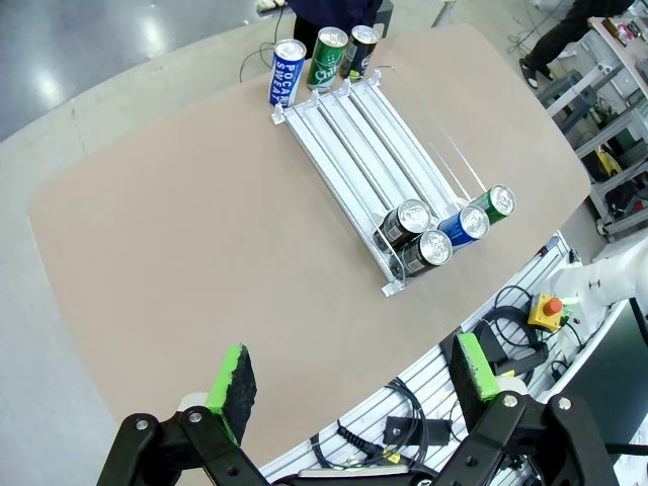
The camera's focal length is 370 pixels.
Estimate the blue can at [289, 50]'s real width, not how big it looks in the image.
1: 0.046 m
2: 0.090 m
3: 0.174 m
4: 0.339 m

1: 0.046 m

